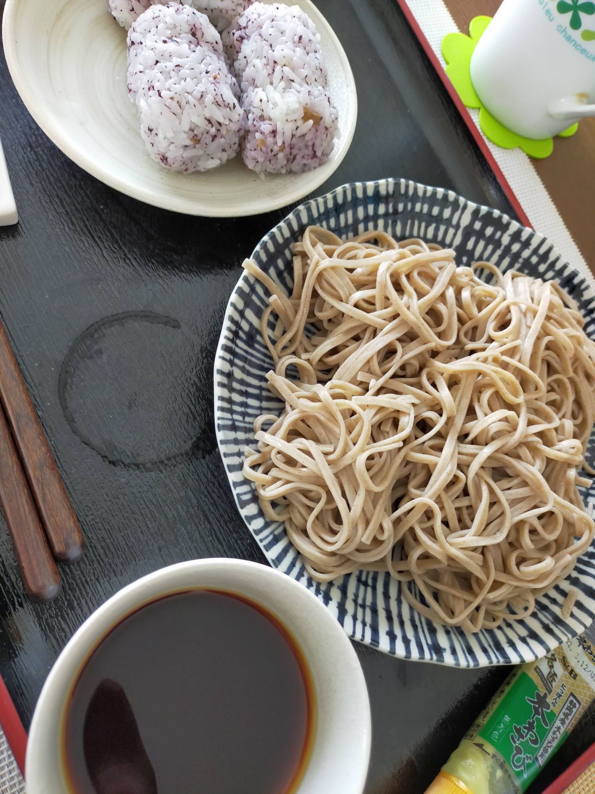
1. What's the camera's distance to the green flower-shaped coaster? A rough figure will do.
45 cm
